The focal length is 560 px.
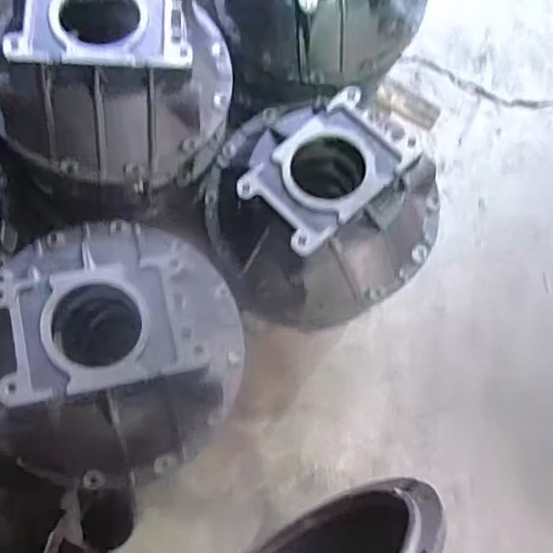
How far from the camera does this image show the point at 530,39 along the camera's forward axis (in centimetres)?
156.4

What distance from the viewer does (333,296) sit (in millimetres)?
906

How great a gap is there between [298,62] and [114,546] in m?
0.976

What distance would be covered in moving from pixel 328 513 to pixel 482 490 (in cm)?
67.7

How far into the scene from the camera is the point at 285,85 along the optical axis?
3.575ft

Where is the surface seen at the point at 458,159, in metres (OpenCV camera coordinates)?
(0.421, -0.263, 1.434)

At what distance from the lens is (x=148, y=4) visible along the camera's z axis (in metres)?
0.836

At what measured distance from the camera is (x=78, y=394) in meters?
0.662

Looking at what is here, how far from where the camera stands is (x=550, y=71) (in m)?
1.544

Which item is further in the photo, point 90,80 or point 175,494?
point 175,494

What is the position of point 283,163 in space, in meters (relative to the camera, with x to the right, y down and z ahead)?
(0.004, -0.164, 0.888)

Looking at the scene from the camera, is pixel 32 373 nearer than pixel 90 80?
Yes

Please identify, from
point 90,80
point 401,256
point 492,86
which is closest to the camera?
point 90,80

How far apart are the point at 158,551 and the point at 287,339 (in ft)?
1.690

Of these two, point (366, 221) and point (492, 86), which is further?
point (492, 86)

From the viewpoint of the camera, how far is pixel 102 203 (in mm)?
948

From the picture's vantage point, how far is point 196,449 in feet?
2.474

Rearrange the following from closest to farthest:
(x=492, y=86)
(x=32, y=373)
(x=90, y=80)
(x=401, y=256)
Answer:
(x=32, y=373)
(x=90, y=80)
(x=401, y=256)
(x=492, y=86)

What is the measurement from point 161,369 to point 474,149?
104.5 cm

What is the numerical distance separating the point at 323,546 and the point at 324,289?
394 mm

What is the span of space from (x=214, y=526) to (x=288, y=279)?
55.2 cm

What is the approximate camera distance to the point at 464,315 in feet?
4.301

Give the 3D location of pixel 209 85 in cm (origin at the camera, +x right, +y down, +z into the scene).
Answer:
(-11.3, -29.4, 93.3)
